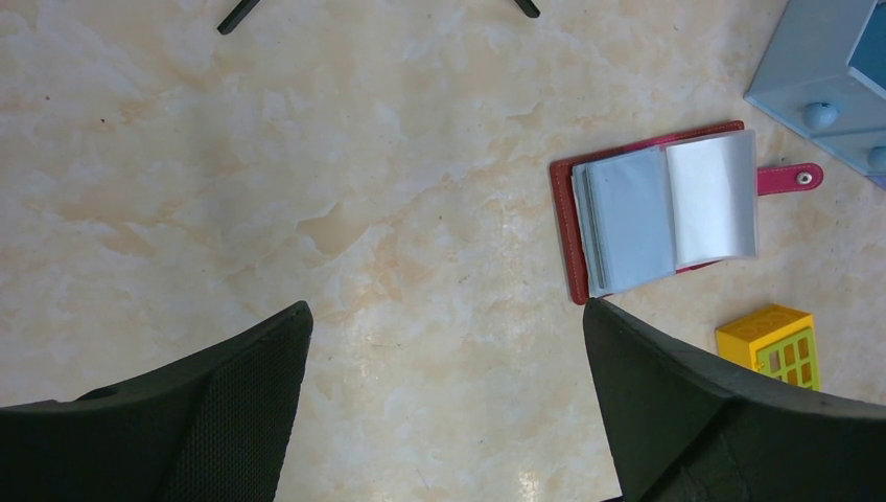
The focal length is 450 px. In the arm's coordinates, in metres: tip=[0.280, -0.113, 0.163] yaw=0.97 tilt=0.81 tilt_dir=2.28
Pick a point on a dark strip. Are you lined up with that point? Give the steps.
Dark strip: pixel (235, 21)
Where the gripper would land, going straight down: (391, 259)
Error right in the picture ≈ -0.086 m
Error up in the picture ≈ 0.135 m
Picture right, in the arm's axes = (cos(yaw), sin(yaw)) = (cos(0.97), sin(0.97)) = (0.565, 0.825)
Picture up, in the arm's axes = (-sin(yaw), cos(yaw)) = (-0.825, 0.565)
Move = error right × picture right + error up × picture up = -0.086 × (0.565, 0.825) + 0.135 × (-0.825, 0.565) = (-0.160, 0.005) m
New position = tip + move = (0.280, -0.113) + (-0.160, 0.005) = (0.120, -0.108) m
Distance to move = √((-0.160)² + 0.005²) = 0.160 m
Lined up (within 0.02 m)? 0.160 ≥ 0.02, so no
